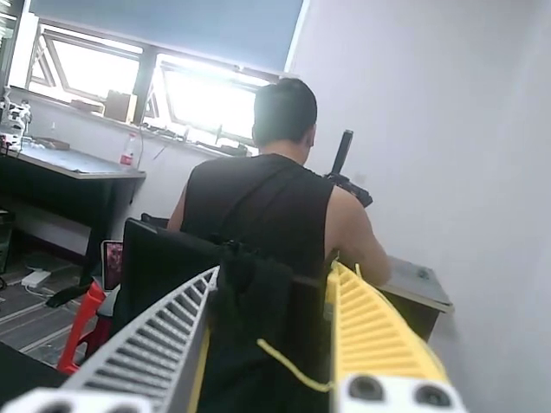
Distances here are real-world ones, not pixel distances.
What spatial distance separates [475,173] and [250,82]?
4.675 feet

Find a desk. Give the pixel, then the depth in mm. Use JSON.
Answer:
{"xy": [68, 164], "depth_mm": 2191}

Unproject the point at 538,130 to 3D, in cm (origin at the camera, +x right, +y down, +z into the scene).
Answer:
(116.3, -33.8, 176.4)

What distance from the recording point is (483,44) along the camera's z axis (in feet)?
6.855

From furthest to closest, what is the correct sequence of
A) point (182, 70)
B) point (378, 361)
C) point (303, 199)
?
1. point (182, 70)
2. point (303, 199)
3. point (378, 361)

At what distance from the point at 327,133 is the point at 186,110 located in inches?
39.22

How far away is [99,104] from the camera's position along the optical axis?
276.5 centimetres

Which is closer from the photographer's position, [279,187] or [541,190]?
[279,187]

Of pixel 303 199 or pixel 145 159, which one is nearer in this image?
pixel 303 199

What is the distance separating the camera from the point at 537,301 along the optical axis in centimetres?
147.4

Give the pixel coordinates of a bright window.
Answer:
(207, 98)

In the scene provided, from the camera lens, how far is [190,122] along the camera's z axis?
8.732 ft

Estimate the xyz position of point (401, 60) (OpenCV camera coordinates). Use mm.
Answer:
(705, -820, 2216)

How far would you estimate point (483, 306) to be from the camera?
1.769m

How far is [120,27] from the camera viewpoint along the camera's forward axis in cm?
268.8

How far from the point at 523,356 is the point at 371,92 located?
1493mm

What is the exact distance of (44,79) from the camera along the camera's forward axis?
285.0cm

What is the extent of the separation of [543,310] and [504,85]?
1.204 m

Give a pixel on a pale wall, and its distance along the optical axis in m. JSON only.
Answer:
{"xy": [449, 129], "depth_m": 2.142}

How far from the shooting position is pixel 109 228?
2.846m
